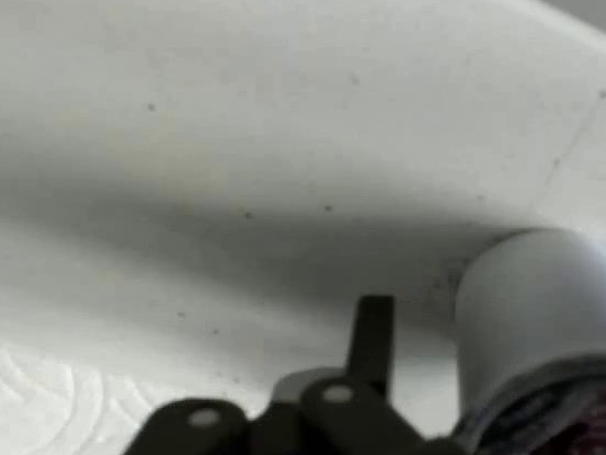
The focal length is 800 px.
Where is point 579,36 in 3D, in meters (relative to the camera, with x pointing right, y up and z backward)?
(0.048, 0.033, -0.137)

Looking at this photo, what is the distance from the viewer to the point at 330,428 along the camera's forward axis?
0.367ft

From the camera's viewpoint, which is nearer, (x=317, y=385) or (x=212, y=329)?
(x=317, y=385)

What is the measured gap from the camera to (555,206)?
156 mm

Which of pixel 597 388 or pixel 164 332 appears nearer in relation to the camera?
pixel 597 388

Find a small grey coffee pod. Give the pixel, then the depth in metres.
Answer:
(541, 303), 0.136 metres

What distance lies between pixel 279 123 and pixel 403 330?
56 millimetres

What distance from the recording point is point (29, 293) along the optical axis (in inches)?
6.95

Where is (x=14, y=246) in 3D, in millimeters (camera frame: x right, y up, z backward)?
(-57, -4, -170)

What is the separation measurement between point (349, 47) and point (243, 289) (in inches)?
2.29

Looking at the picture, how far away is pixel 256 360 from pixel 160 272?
1.20 inches

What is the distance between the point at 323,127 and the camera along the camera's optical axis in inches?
5.89

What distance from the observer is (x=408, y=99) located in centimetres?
14.5

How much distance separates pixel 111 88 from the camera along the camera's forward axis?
0.15 m

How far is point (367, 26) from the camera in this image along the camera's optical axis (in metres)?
0.14

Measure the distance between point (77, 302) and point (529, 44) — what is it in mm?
106

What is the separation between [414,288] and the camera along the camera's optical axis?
170mm

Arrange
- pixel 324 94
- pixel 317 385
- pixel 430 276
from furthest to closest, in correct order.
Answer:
pixel 430 276 → pixel 324 94 → pixel 317 385
